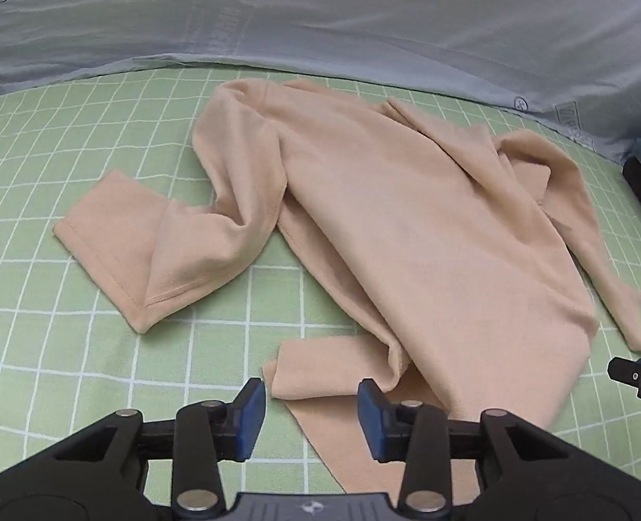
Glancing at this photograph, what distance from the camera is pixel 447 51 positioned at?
48.4cm

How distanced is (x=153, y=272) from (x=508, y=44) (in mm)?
557

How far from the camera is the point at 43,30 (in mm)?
355

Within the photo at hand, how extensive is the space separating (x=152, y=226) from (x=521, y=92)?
0.56 meters

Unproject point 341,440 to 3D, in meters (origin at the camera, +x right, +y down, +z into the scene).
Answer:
(0.013, 0.110, 0.219)

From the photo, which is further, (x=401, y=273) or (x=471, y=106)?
(x=471, y=106)

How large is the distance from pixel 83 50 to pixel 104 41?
35mm

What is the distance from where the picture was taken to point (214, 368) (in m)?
0.24

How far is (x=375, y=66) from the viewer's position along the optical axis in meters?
0.49

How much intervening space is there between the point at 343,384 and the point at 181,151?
0.27 metres

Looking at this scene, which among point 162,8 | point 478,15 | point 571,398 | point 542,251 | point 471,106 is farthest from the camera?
point 471,106

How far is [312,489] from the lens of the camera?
20.1cm

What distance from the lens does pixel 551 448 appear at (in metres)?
0.07

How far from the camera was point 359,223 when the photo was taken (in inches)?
11.61

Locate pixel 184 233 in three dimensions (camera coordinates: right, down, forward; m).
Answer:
(-0.093, -0.020, 0.255)

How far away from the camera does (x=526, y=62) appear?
477 mm

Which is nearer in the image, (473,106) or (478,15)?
(478,15)
